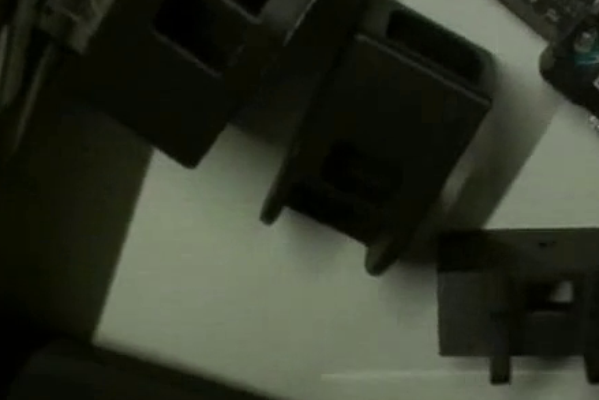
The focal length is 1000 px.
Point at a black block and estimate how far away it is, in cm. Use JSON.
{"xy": [403, 97], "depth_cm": 29.1}
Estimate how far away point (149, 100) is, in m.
0.294
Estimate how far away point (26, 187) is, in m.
0.367
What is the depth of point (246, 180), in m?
0.359
